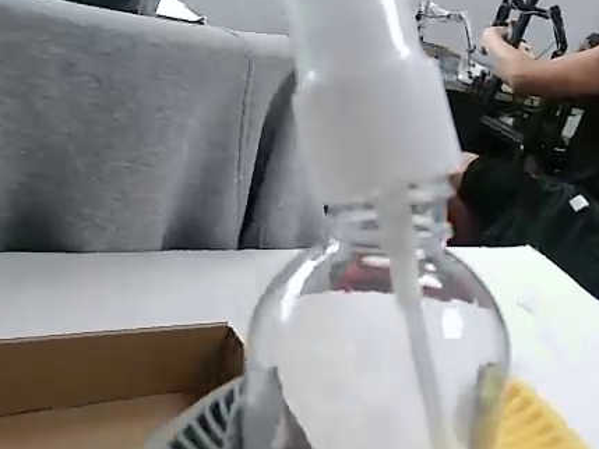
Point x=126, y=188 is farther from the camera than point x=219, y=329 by 13.1 centimeters.
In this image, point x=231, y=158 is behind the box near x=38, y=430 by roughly 20.6 centimeters.
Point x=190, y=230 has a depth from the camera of 59.2 centimeters.
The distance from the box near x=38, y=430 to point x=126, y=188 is 23.1 centimeters.
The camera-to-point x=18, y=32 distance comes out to 45.4 centimeters.
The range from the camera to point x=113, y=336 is 38.0 centimeters.
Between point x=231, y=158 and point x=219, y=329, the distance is 20.1 centimeters.
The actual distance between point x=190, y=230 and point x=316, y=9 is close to 51.4 centimeters.
